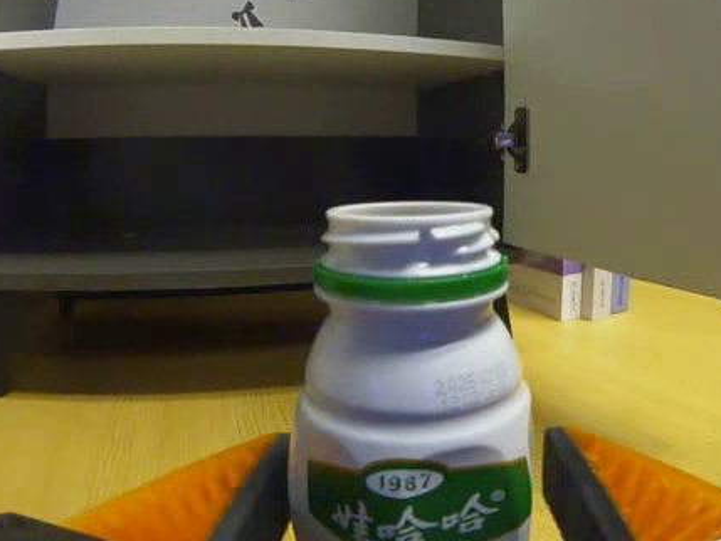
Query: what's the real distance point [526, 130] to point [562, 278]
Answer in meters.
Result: 0.251
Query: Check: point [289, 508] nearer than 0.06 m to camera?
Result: Nope.
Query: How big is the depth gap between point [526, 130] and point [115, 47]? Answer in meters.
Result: 0.071
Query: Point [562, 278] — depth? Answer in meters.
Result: 0.601
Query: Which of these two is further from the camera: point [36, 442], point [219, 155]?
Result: point [219, 155]
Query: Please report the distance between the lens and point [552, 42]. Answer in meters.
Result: 0.370
